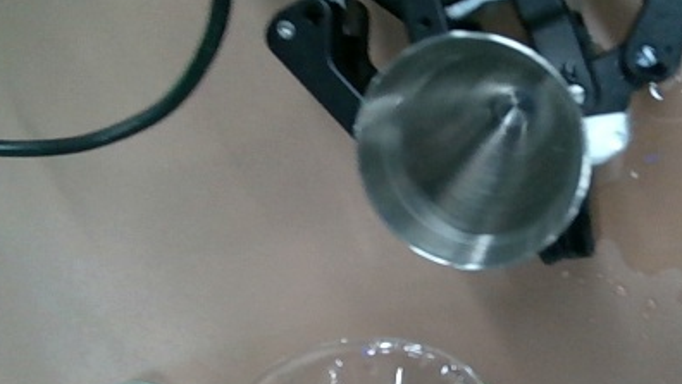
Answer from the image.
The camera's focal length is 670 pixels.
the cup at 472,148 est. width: 52 millimetres
